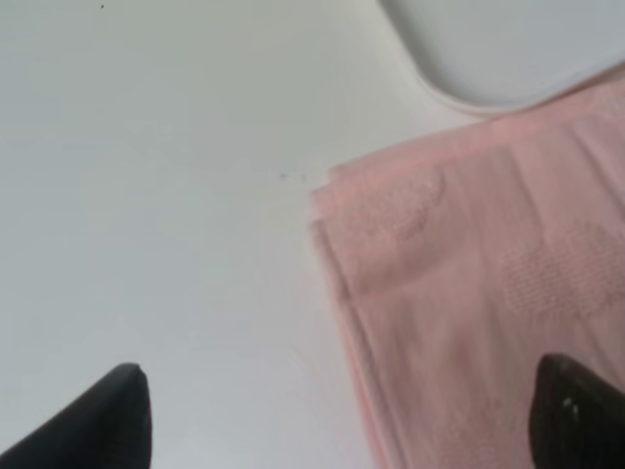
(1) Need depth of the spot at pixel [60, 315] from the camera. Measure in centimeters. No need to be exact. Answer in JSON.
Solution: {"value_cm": 25}
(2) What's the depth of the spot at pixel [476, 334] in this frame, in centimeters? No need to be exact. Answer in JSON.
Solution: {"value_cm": 20}
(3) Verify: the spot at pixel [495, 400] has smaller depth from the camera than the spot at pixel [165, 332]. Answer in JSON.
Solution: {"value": true}
